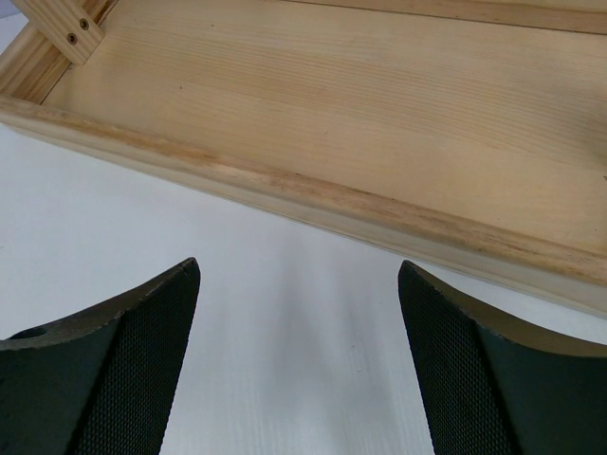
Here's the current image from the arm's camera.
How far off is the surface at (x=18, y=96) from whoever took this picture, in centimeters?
approximately 36.8 centimeters
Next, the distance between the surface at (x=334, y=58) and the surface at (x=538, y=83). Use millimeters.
approximately 166 millimeters
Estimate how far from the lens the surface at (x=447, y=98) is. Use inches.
approximately 11.5 inches
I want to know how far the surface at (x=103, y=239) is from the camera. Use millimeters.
approximately 314 millimeters
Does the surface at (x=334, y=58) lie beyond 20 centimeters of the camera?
yep
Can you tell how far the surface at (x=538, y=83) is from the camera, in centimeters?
approximately 28.1 centimeters
